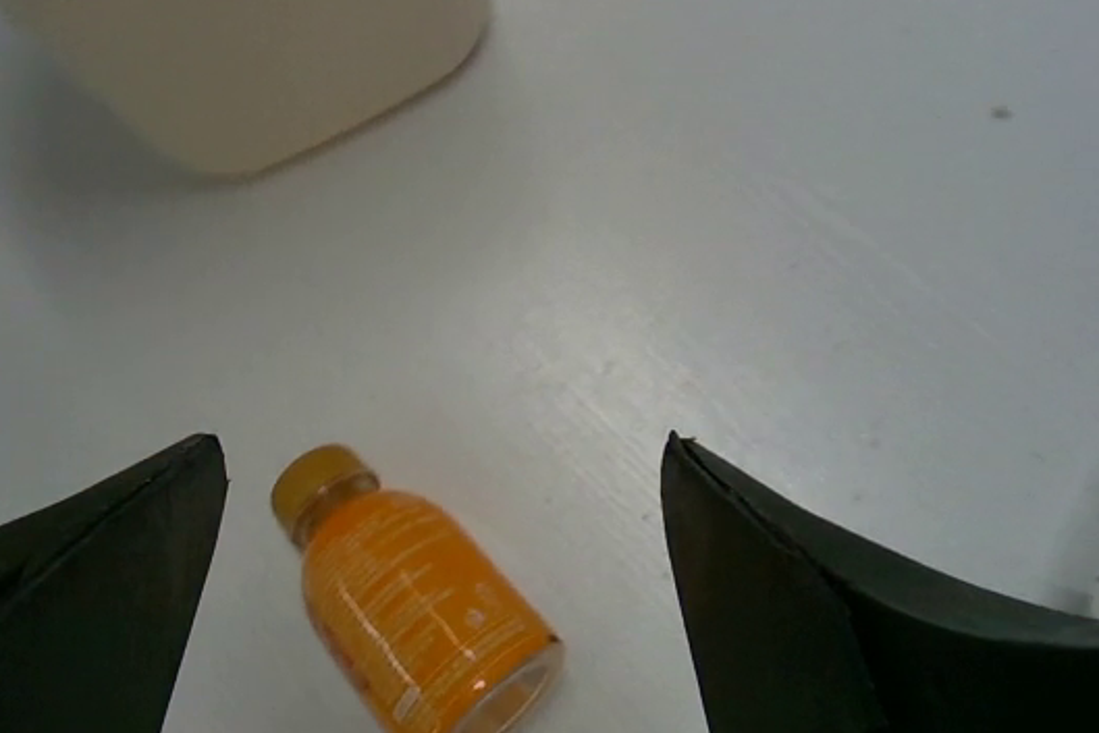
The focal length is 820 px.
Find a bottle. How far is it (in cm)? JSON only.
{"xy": [449, 657], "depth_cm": 24.9}
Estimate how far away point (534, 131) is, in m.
0.374
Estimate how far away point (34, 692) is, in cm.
8.5
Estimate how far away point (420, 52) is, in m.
0.360
